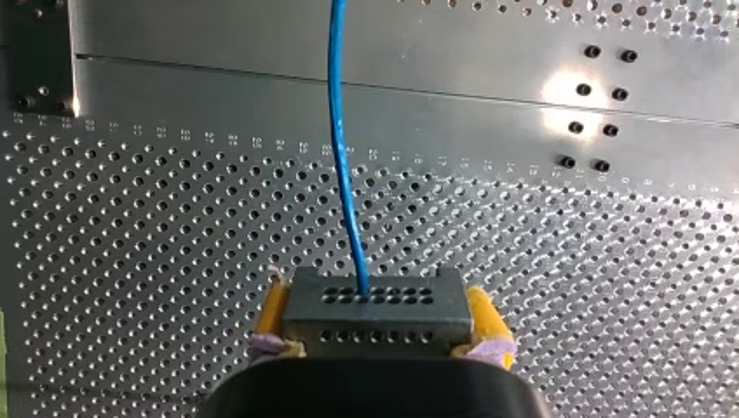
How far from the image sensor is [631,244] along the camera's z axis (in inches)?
18.68

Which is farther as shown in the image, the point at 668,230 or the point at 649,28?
the point at 668,230

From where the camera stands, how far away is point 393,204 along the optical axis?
1.527 ft

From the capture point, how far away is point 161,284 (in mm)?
488

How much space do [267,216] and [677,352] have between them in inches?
16.21

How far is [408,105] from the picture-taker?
43.6cm

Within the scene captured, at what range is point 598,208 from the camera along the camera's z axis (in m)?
0.47

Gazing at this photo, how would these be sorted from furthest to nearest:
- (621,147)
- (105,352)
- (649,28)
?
(105,352) > (621,147) > (649,28)

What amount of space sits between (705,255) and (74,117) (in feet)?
1.85

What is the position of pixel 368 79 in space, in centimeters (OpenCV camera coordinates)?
(-0.3, -11.8, 43.0)

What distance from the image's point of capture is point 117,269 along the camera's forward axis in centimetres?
48.2

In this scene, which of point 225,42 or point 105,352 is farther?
point 105,352

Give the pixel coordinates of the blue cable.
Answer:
[342, 148]

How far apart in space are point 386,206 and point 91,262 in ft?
0.90

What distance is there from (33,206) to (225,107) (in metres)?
0.20

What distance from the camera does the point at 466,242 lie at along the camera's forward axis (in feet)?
1.56

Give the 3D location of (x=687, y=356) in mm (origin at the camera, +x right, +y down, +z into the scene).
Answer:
(306, 129, 511)

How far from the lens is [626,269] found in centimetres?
48.3
